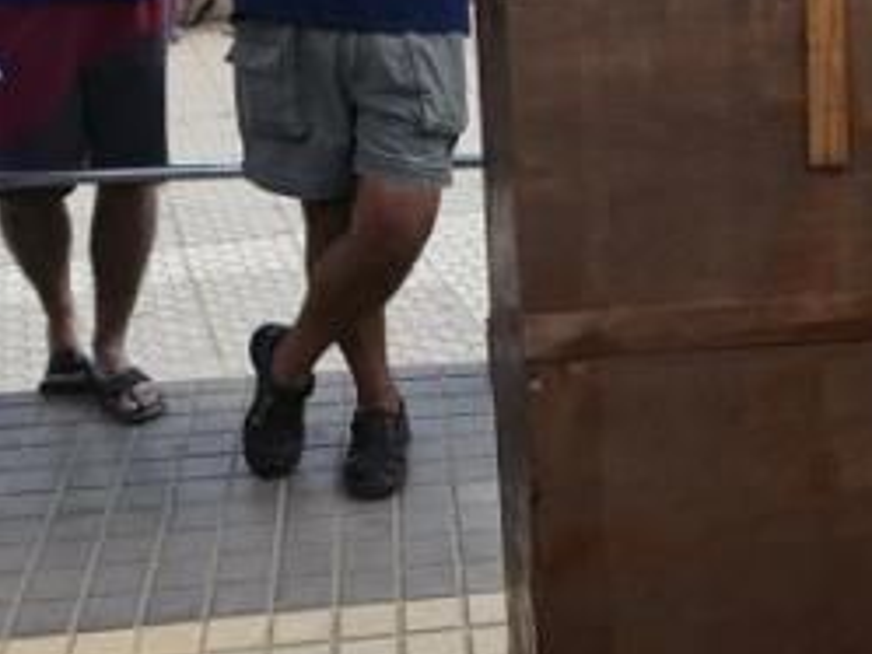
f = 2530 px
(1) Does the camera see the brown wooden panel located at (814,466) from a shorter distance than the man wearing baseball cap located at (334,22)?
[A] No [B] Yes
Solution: B
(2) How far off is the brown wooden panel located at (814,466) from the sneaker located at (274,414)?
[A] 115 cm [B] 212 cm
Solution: B
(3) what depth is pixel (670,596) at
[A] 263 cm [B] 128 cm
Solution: A
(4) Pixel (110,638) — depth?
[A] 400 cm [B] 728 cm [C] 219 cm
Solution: A
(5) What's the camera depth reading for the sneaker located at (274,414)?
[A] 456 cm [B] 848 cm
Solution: A
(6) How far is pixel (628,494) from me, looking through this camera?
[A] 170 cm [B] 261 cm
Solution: B
